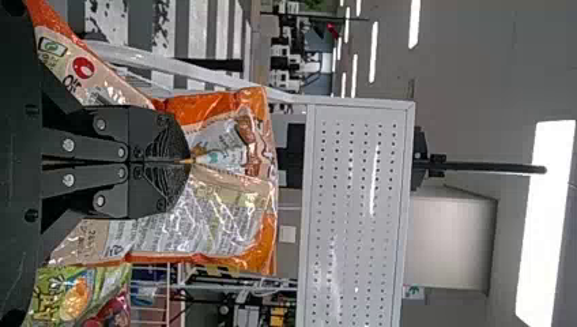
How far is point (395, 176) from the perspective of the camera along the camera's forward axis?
21.91 inches

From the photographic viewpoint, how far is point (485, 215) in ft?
7.177

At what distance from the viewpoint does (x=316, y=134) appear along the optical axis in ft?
1.801

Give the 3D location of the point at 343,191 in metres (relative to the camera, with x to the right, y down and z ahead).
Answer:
(0.104, 0.055, 0.560)

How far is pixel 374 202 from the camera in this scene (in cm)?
55.8

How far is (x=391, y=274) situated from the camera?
543 mm

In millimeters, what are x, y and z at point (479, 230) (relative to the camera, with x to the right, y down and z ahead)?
(1436, 516, 2197)

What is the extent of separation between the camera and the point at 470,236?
2202mm

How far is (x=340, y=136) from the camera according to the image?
55.1 centimetres

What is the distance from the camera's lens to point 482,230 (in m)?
2.195

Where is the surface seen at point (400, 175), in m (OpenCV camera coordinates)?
(0.212, 0.024, 0.556)

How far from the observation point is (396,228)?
1.816ft
